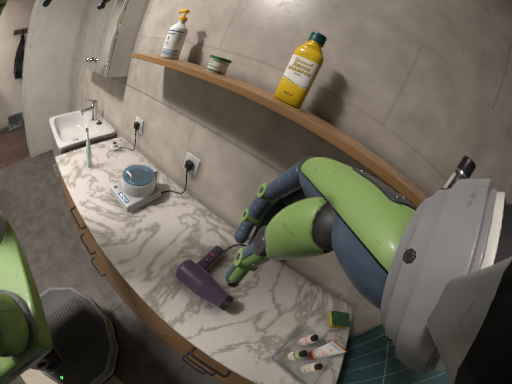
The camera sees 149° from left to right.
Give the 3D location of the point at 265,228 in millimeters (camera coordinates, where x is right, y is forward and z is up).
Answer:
(6, 126, -24)

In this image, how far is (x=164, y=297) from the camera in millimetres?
485

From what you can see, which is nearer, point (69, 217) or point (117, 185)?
point (117, 185)

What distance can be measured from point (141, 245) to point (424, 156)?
94.8cm

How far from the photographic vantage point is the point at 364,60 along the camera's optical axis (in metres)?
0.390

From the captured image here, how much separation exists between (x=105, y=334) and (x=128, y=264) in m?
0.663

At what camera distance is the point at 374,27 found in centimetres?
33.0

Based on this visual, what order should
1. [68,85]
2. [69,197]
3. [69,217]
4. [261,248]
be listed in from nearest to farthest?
1. [261,248]
2. [69,197]
3. [69,217]
4. [68,85]

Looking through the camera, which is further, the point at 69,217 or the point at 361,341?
the point at 69,217

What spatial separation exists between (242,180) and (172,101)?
1.562ft

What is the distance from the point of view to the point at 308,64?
37.6 cm

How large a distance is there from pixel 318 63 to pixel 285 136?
0.840ft

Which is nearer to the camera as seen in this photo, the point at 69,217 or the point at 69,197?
the point at 69,197

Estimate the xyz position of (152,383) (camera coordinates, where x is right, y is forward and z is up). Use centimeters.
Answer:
(-63.2, 64.5, -116.9)

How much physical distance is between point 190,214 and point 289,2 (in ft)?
2.900

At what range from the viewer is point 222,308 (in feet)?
1.627

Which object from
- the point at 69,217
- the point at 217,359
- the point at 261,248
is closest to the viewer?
the point at 261,248

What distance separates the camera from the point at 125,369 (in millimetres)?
635

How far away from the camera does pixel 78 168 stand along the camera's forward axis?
67.6 centimetres

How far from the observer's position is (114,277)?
658 millimetres

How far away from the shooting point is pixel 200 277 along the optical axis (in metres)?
0.515

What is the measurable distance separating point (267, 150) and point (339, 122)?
249 millimetres

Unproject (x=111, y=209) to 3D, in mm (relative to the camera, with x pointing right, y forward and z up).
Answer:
(-577, 626, -70)
